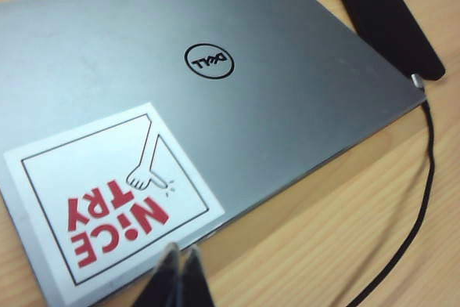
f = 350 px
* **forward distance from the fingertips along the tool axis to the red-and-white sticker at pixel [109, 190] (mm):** 88
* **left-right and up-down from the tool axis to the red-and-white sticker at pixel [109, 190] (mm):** left: 51, then down: 50
